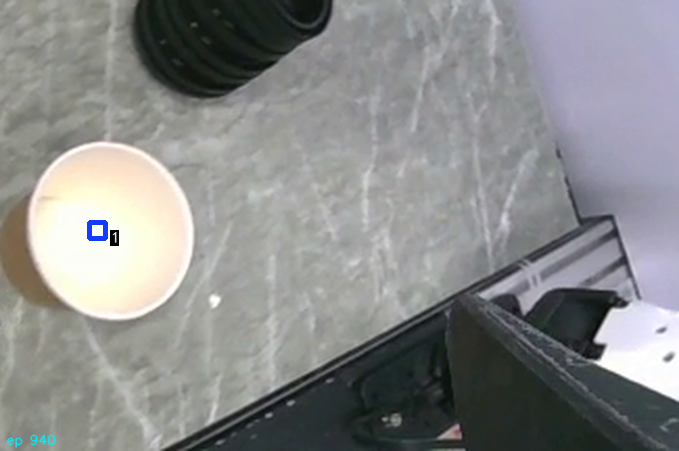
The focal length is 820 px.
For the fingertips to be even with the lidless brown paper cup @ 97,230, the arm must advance 21.0cm.
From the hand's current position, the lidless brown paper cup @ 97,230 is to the left.
